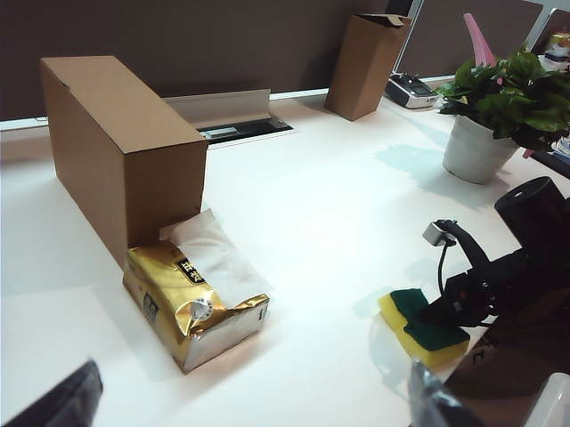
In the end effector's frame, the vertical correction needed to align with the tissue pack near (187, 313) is 0.194 meters down.
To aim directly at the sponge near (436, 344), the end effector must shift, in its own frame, down.
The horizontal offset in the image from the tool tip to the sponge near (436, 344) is 0.175 meters to the right.
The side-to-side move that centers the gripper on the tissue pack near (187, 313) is 0.095 meters to the left.
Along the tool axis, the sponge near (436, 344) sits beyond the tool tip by 0.278 meters.
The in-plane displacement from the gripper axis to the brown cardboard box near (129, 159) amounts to 0.147 meters to the left and 0.060 meters down.
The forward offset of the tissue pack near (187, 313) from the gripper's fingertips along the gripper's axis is 0.230 meters.
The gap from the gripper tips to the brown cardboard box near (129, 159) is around 0.332 meters.
